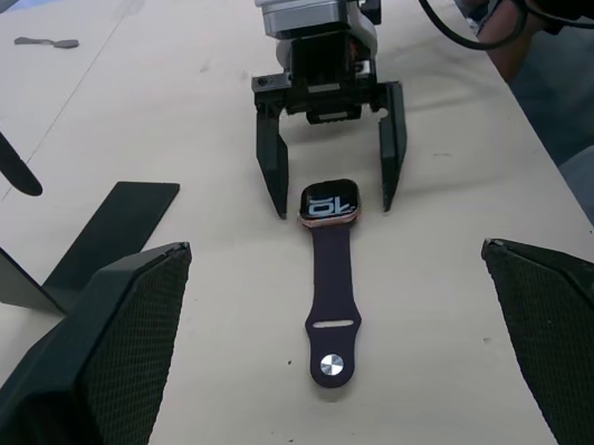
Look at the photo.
| which farther pixel (56, 104) vs pixel (387, 302) | pixel (56, 104) |
